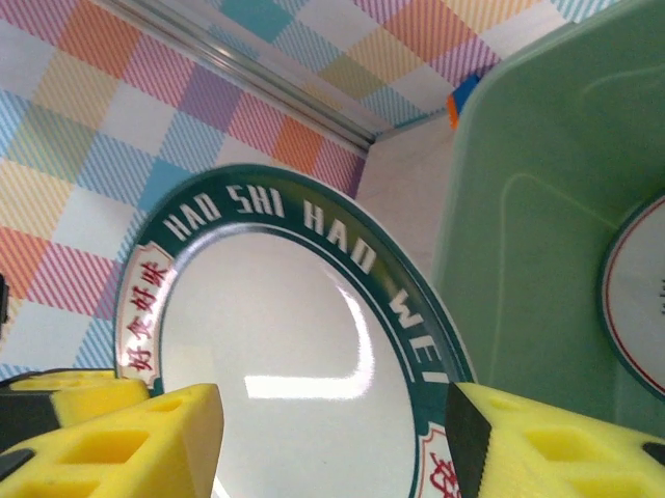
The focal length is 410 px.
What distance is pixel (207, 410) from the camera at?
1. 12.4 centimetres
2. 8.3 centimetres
2.
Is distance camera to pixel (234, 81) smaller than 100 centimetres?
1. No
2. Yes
2.
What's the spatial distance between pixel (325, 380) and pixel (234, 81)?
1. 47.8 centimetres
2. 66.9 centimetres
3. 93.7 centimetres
2.
